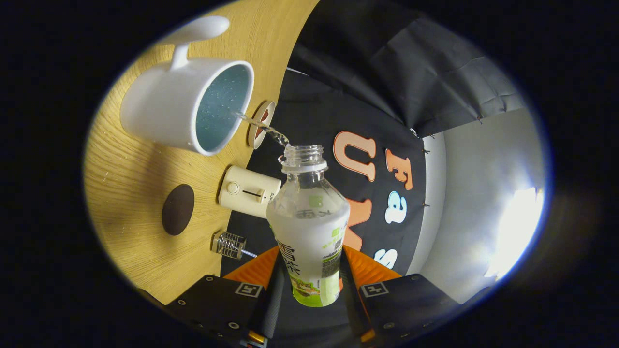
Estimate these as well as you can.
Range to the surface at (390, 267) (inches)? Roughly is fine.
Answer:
32 inches
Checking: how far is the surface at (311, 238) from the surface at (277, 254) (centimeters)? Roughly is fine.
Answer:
6 centimeters
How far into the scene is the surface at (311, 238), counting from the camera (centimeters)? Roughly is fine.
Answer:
9 centimeters
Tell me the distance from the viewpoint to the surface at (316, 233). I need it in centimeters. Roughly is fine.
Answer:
9 centimeters
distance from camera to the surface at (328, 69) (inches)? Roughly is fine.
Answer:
30 inches
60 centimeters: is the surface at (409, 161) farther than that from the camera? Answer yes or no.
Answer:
Yes
